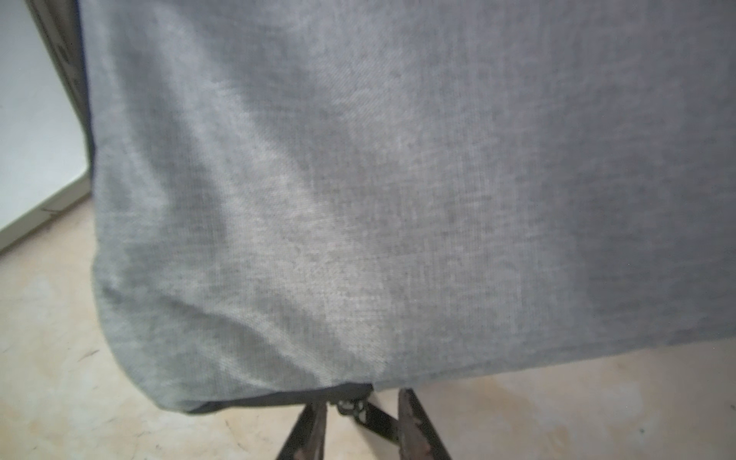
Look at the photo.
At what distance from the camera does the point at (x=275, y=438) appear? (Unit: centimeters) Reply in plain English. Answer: Estimated at 10.7 centimetres.
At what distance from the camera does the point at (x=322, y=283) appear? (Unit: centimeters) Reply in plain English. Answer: Estimated at 8.2 centimetres.
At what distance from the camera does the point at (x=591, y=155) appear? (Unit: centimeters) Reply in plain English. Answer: Estimated at 7.5 centimetres.
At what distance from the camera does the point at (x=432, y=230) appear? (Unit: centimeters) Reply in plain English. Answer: Estimated at 7.8 centimetres.
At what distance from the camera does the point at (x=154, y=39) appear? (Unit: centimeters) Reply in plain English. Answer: Estimated at 8.0 centimetres.
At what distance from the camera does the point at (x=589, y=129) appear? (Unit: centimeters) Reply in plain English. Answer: Estimated at 7.4 centimetres.
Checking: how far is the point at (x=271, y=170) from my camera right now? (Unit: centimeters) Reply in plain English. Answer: It's about 7.8 centimetres away.
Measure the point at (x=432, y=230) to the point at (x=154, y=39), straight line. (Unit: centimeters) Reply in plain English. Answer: It's about 10.3 centimetres.
